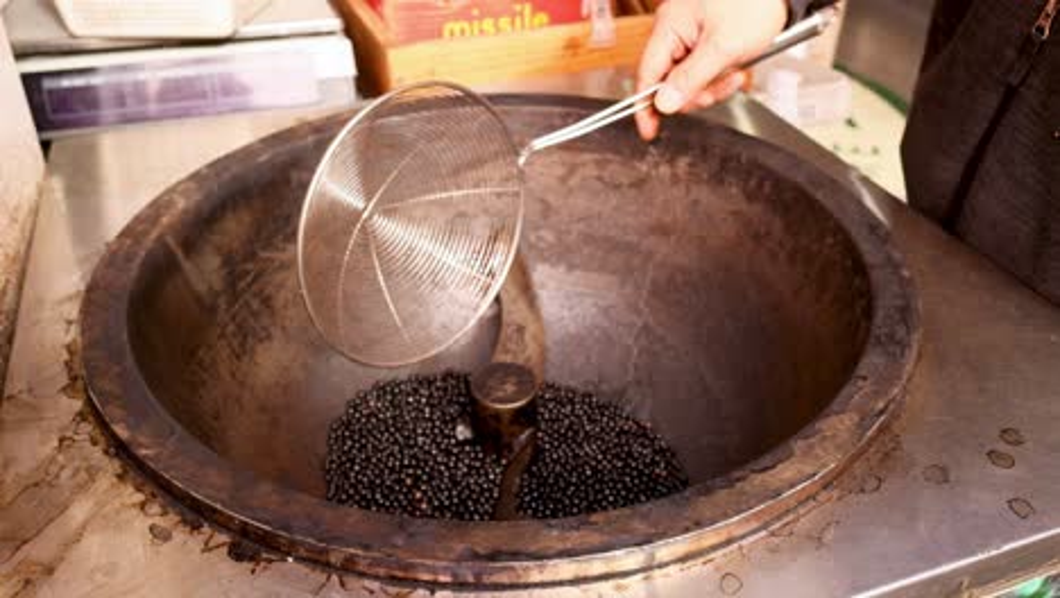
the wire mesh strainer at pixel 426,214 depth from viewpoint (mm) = 1199
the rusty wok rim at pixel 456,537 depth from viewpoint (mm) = 820
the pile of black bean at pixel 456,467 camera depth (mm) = 1121
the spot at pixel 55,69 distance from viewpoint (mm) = 1211
